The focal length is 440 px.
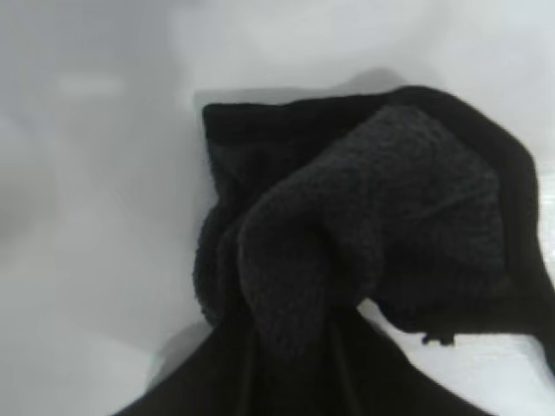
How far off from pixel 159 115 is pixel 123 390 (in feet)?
0.23

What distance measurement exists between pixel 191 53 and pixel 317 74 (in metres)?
0.03

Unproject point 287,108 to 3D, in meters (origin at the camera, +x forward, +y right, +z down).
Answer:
(0.102, 0.002, -0.021)

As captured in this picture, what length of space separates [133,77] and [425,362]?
9.8 centimetres

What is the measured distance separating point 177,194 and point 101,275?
0.03 m

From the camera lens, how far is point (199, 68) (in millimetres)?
104

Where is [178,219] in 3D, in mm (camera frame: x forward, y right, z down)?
(109, -25, 5)

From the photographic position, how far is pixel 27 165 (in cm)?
11.1

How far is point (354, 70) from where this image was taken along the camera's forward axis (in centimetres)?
10.1

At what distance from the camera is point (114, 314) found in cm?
11.4

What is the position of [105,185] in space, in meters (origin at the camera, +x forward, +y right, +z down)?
(0.110, -0.043, -0.003)

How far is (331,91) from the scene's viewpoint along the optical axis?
0.333 ft

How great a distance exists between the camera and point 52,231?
0.370 ft

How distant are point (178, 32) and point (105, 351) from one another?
82 millimetres

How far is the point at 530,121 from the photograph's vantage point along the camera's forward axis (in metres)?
0.10

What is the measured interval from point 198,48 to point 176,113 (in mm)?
16

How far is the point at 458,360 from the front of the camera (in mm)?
108

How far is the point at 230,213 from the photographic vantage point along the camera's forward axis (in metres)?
0.10
